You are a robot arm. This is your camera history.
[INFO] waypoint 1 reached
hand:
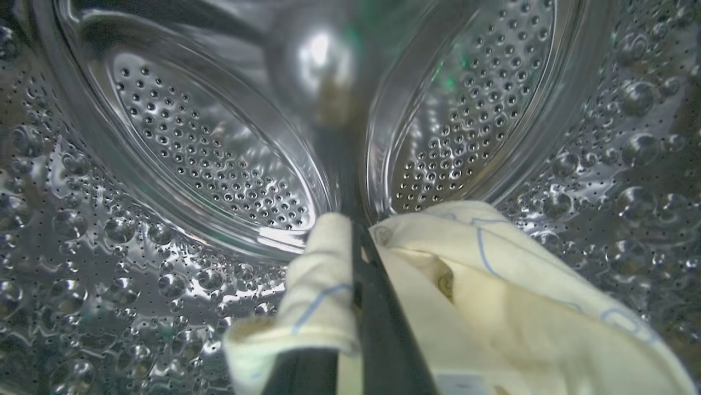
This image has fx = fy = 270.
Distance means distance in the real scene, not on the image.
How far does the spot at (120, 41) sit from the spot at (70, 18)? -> 3.7 centimeters
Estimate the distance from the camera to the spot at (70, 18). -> 20.5 centimeters
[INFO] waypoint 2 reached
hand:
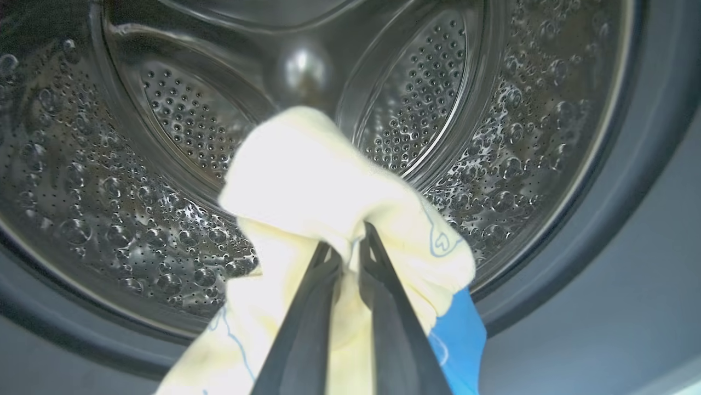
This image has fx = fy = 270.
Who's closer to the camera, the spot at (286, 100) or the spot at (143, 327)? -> the spot at (143, 327)
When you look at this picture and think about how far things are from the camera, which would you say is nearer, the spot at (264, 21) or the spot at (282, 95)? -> the spot at (264, 21)
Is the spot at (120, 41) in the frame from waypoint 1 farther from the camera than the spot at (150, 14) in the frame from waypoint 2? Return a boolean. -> false
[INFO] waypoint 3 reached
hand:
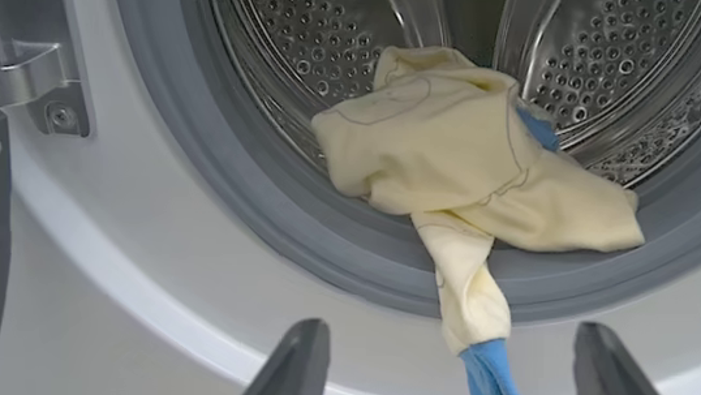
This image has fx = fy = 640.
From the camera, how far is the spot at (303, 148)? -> 39.9 centimeters
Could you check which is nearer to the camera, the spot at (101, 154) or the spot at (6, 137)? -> the spot at (6, 137)
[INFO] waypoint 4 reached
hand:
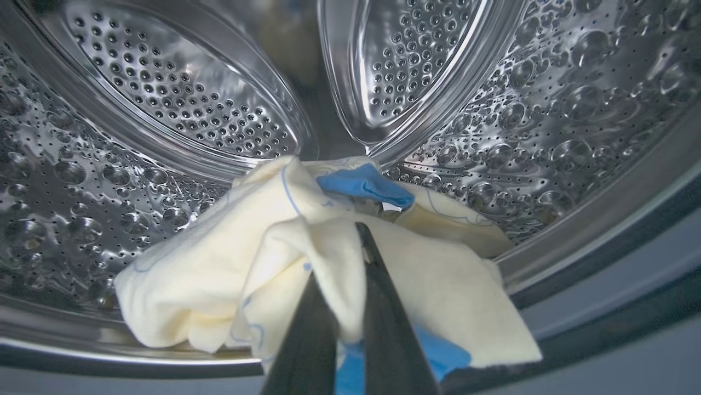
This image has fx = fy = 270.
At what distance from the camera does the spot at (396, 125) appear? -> 35.9 centimeters
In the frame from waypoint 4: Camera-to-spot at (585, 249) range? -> 10.6 centimeters
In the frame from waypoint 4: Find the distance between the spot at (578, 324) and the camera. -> 10.0 centimeters
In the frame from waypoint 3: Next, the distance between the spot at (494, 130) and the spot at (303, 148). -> 11.6 centimeters
